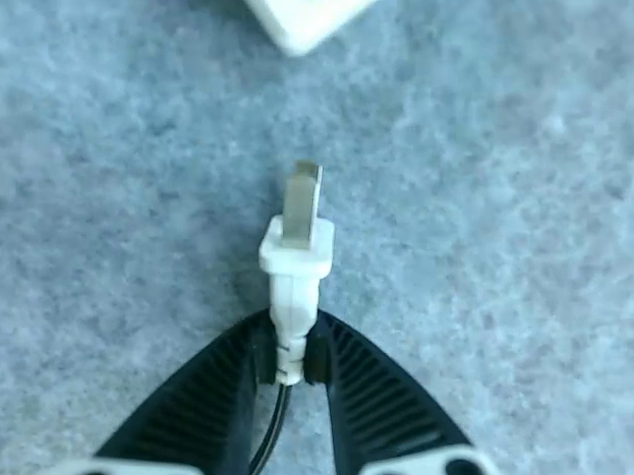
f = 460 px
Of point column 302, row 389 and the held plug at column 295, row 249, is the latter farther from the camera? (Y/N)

N.

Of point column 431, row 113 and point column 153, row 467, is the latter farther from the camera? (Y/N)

N.

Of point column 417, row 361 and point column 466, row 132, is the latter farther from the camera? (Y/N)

N.

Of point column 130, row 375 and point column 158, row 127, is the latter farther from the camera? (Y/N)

N.

